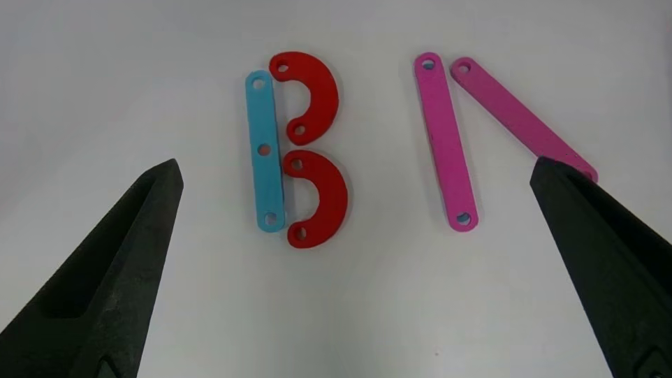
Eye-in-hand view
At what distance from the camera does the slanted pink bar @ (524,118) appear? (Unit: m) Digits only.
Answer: 0.32
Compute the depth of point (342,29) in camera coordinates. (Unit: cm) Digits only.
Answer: 35
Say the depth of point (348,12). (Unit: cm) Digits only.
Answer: 35
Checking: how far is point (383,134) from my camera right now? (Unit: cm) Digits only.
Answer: 33
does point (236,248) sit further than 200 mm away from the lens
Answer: yes
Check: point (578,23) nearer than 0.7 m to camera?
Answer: yes
